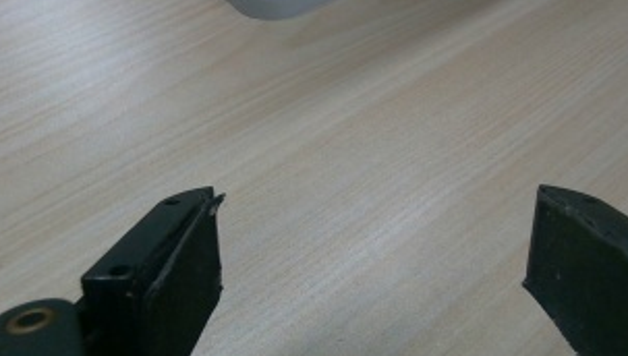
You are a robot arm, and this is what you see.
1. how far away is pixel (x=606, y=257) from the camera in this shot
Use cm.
Roughly 7.2 centimetres from the viewpoint.
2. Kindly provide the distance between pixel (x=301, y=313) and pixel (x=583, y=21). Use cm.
Straight line: 19.9 centimetres.
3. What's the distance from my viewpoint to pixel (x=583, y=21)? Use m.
It's 0.215 metres away.
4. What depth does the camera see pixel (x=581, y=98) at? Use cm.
That's 18.3 centimetres.
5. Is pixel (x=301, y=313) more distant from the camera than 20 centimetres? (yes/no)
No
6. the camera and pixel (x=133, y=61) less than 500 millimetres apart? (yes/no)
Yes
